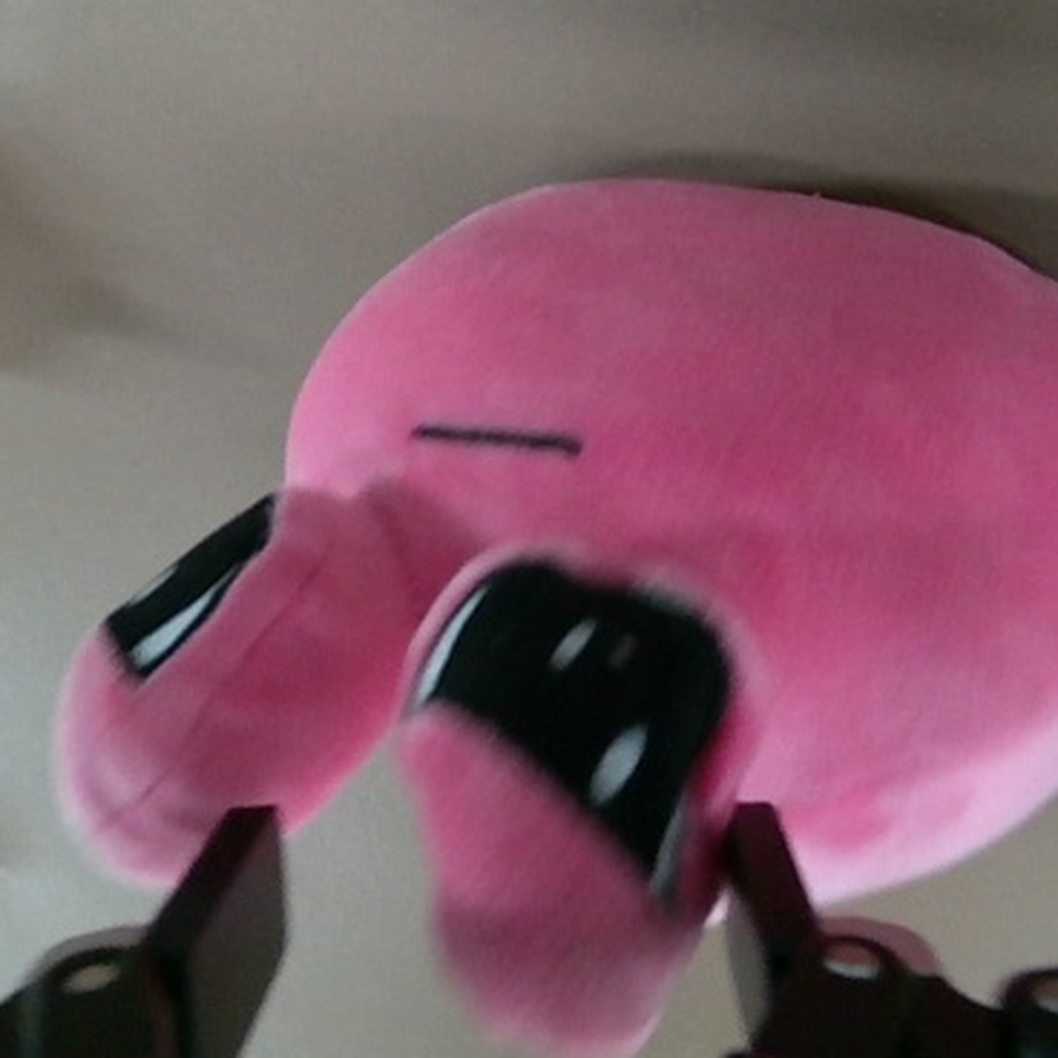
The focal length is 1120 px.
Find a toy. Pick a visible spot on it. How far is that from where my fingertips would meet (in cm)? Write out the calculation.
Where the fingertips would meet: at (500, 849), depth ~ 16.4 cm
Toy: at (697, 498), depth ~ 15.8 cm
Ahead = object depth - fingertip depth = 15.8 - 16.4 = -0.6 cm
Right of the fingertips ~ 2.8 cm
Down from the fingertips ~ -5.2 cm
Distance = sqrt(ahead**2 + right**2 + down**2) = sqrt((-0.6)**2 + 2.8**2 + (-5.2)**2) = 5.9 cm
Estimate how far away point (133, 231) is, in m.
0.387
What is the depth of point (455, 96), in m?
0.302
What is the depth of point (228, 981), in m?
0.131
